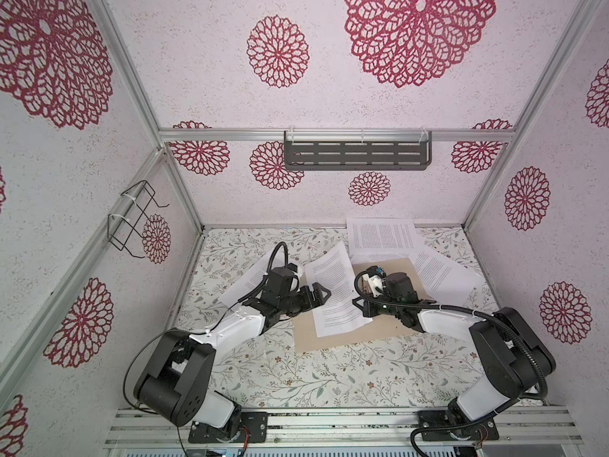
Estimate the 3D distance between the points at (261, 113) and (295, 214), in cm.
44.1
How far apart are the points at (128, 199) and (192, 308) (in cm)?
40.1
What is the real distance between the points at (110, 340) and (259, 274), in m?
0.481
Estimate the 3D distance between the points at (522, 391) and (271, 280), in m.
0.527
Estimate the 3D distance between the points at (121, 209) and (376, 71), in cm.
81.0
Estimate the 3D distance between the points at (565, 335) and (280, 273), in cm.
80.9
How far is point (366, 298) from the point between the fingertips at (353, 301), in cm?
11.3
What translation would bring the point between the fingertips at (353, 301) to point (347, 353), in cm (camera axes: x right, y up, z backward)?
-2.4, -15.6, 4.0
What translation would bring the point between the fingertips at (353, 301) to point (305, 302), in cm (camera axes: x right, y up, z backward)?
-14.9, 2.0, 13.7
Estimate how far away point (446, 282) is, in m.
1.065
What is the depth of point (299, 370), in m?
0.848
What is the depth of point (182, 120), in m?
0.922
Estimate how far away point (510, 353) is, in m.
0.469
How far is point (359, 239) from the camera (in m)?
1.193
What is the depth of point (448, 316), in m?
0.591
